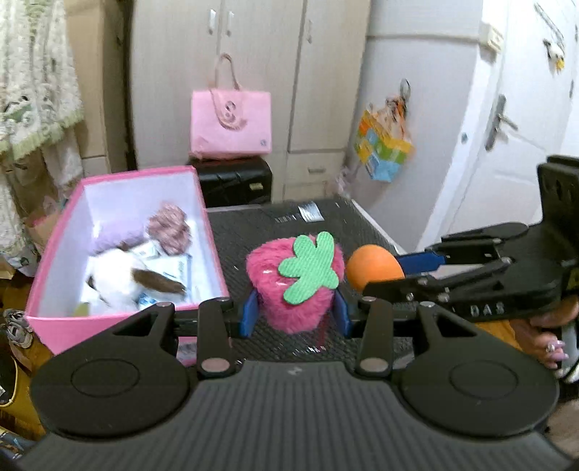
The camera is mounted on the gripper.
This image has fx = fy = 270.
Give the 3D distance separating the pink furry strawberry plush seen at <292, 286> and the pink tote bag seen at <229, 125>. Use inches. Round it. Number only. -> 38
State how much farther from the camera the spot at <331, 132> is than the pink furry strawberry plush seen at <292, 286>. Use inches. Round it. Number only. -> 46
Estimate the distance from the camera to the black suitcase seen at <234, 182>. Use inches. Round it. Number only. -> 39
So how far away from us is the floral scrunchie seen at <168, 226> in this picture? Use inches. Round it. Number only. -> 14
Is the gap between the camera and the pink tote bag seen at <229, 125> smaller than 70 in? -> yes
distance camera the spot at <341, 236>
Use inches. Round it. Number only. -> 20
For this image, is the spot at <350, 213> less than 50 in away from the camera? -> yes
